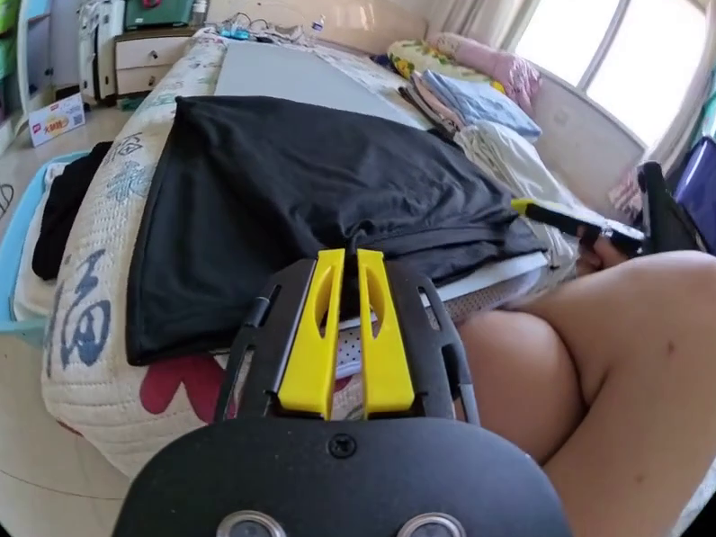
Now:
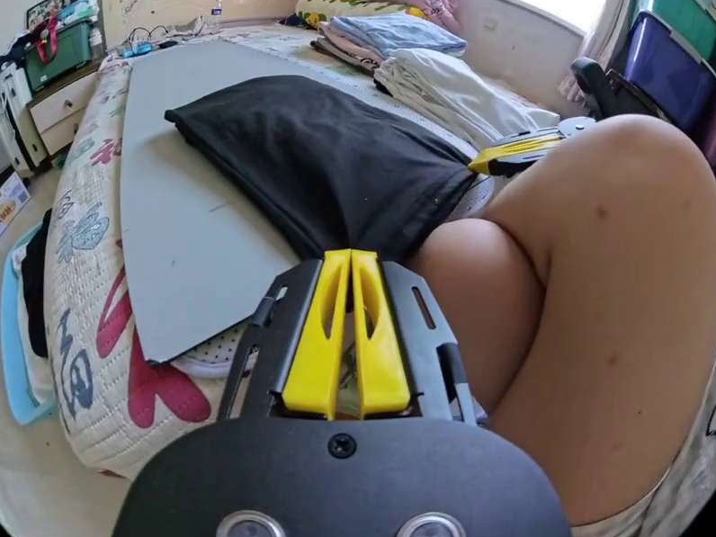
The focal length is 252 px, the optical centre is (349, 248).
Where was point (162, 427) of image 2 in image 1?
[172, 416]
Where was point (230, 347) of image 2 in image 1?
hidden
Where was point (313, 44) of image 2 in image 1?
[401, 90]
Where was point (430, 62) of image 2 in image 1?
[509, 142]
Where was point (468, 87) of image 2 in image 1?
[536, 175]
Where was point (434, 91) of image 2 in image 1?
[506, 170]
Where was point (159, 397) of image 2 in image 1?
[183, 384]
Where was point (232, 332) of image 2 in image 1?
hidden
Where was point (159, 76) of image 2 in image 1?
[254, 66]
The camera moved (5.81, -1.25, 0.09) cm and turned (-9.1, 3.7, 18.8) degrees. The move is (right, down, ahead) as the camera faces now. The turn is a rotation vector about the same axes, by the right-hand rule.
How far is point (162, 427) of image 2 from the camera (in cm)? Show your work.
In image 1: (172, 416)
Lens distortion: too large to triangulate
Depth ≈ 13.2 cm
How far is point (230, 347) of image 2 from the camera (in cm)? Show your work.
In image 1: hidden, so can't triangulate
Depth ≈ 16.9 cm
